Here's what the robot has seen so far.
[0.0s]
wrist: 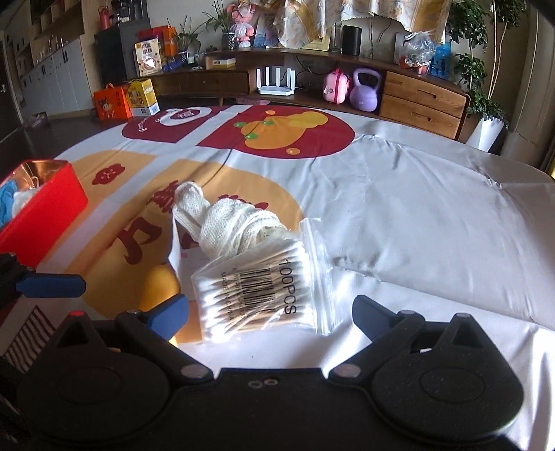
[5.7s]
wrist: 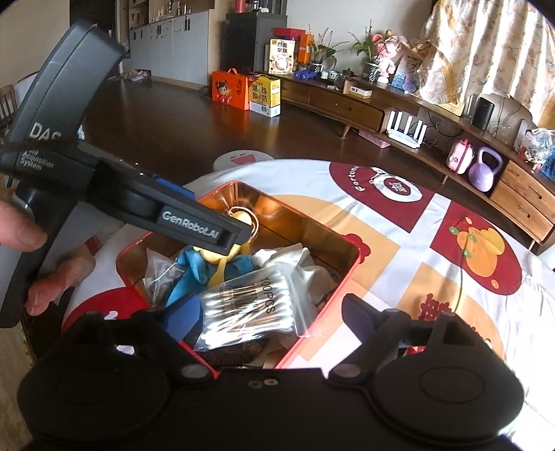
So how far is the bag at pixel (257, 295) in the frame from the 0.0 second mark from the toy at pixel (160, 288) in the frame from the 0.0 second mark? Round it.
As the crow flies, the bag at pixel (257, 295) in the frame from the 0.0 second mark to the toy at pixel (160, 288) in the frame from the 0.0 second mark is 7 cm.
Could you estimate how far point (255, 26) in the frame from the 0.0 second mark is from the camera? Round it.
The depth of point (255, 26) in the frame from the 0.0 second mark is 139 cm.
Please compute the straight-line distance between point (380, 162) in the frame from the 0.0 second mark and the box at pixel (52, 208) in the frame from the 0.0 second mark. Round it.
Measured in 3D, the distance from point (380, 162) in the frame from the 0.0 second mark to the box at pixel (52, 208) in the frame from the 0.0 second mark is 41 cm.
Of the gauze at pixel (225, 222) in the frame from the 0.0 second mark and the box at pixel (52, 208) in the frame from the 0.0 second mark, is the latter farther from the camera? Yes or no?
yes
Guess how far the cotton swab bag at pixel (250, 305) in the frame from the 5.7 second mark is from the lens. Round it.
The cotton swab bag at pixel (250, 305) in the frame from the 5.7 second mark has a depth from the camera of 20 cm.
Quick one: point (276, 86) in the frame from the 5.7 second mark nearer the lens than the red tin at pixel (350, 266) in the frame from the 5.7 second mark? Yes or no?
no
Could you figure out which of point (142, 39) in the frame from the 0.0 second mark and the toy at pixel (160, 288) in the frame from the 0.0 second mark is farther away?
Comparing point (142, 39) in the frame from the 0.0 second mark with the toy at pixel (160, 288) in the frame from the 0.0 second mark, the object at greater depth is point (142, 39) in the frame from the 0.0 second mark.
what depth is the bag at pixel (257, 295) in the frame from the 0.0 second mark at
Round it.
The range from the camera to the bag at pixel (257, 295) in the frame from the 0.0 second mark is 15 cm.
